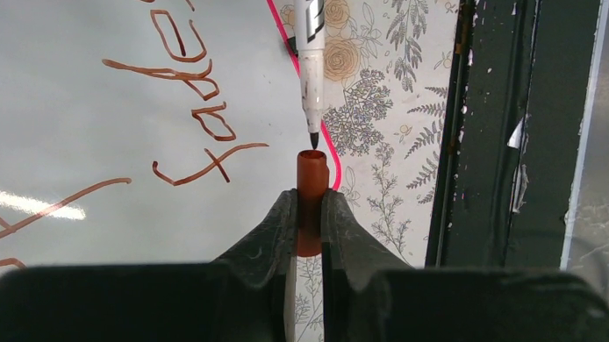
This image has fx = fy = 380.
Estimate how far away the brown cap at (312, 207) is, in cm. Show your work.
True size ≈ 3.9 cm
Opposite edges: (312, 149), (312, 256)
Size in pixels = 256 - 149 = 107 px
Distance = focal length · true size / size in pixels = 380 · 3.9 / 107 = 13.9 cm
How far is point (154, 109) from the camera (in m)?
0.22
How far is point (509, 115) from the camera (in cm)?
36.0
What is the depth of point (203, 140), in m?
0.24
